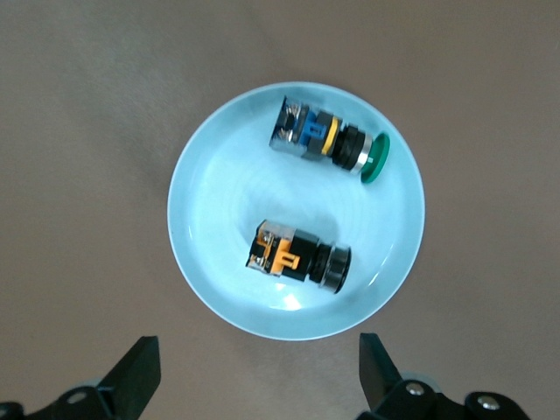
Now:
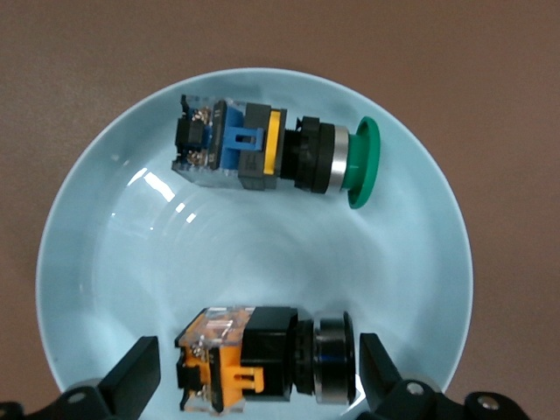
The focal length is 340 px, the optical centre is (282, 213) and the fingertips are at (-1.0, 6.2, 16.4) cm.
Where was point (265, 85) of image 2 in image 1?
[328, 97]
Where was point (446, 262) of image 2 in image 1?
[408, 229]
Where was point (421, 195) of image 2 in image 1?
[404, 186]
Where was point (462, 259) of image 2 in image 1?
[417, 229]
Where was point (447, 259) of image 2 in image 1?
[409, 228]
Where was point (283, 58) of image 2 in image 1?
[341, 80]
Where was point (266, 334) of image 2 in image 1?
[306, 242]
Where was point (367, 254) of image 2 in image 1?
[363, 213]
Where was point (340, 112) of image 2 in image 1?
[369, 124]
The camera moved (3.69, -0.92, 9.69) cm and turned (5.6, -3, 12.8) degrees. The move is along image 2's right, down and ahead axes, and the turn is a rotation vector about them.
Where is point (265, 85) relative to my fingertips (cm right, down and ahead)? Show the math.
In image 1: (328, 97)
Lens distortion: small
With the camera's turn undone = (328, 97) rotated by (-5.6, 3, -12.8) degrees = (322, 123)
Shift in x = 322 - 265 = 57 px
Pixels from centre = 322 - 282 = 40 px
Depth = (focal length * move right - pixels from centre * move ahead) / shift = (340 * 3.69 - 40 * 9.69) / 57 = (1254.6 - 387.6) / 57 = 867 / 57 = 15.2 cm
Right of the camera = (x - centre x) * depth / focal length = (265 - 282) * 15.2 / 340 = -0.8 cm
Down from the camera = (y - centre y) * depth / focal length = (85 - 213) * 15.2 / 340 = -5.7 cm
Offset = (right, down, depth) - fingertips = (-0.8, -5.7, 15.2) - (-1.0, 6.2, 16.4) = (0.2, -11.9, -1.2) cm
Is that point where the fingertips would close? no
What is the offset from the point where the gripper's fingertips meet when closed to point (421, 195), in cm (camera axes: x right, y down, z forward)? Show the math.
In image 1: (404, 186)
Lens distortion: small
With the camera's turn undone = (404, 186) rotated by (-5.6, 3, -12.8) degrees = (418, 190)
Shift in y = 190 - 195 = -5 px, too small to triangulate
Depth by eye ~ 15.5 cm
Right of the camera = (x - centre x) * depth / focal length = (421 - 282) * 15.5 / 340 = 6.3 cm
Down from the camera = (y - centre y) * depth / focal length = (195 - 213) * 15.5 / 340 = -0.8 cm
Offset = (right, down, depth) - fingertips = (6.3, -0.8, 15.5) - (-1.0, 6.2, 16.4) = (7.3, -7.0, -0.9) cm
Is that point where the fingertips would close? no
